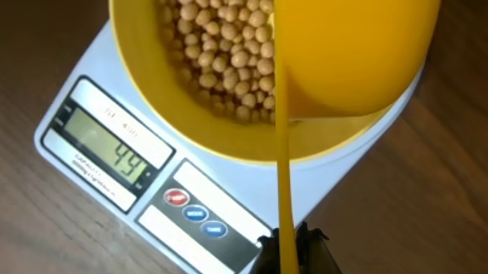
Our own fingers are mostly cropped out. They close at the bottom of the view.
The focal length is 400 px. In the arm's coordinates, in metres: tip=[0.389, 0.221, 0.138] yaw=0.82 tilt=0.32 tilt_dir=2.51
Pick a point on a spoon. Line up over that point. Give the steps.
Spoon: at (358, 7)
Spot straight below the gripper: (291, 167)
Gap right in the picture ≈ 0.019 m
Gap up in the picture ≈ 0.063 m
Picture right, in the arm's axes = (cos(yaw), sin(yaw)) = (cos(0.82), sin(0.82)) = (0.682, 0.731)
Picture up, in the arm's axes = (-sin(yaw), cos(yaw)) = (-0.731, 0.682)
Move = gap right × picture right + gap up × picture up = 0.019 × (0.682, 0.731) + 0.063 × (-0.731, 0.682) = (-0.033, 0.057) m
Target = tip + move = (0.389, 0.221) + (-0.033, 0.057) = (0.356, 0.278) m
Length of the move = √((-0.033)² + 0.057²) = 0.066 m
Lined up before the move (within 0.02 m)? 0.066 ≥ 0.02, so no
